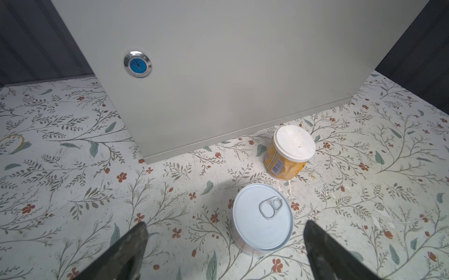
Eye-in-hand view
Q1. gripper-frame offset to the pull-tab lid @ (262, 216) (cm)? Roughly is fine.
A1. right by 5 cm, down by 8 cm, forward by 7 cm

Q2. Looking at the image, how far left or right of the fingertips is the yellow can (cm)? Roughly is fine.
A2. right by 10 cm

